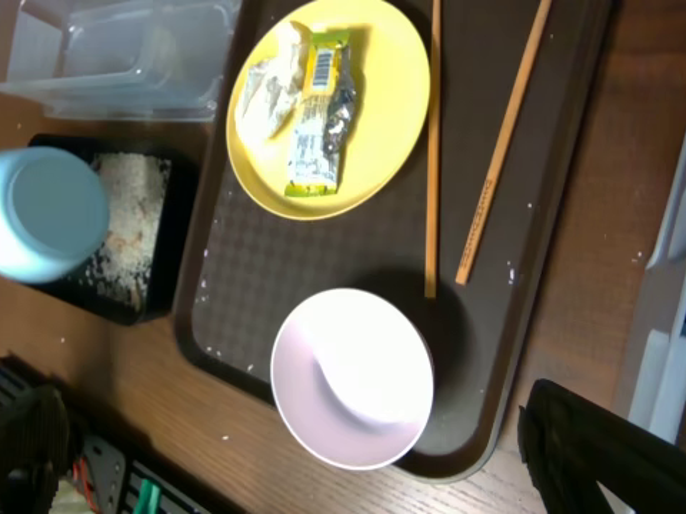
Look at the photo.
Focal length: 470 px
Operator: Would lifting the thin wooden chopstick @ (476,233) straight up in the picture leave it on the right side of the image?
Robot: yes
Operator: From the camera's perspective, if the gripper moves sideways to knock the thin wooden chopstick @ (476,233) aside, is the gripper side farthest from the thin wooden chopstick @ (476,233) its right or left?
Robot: left
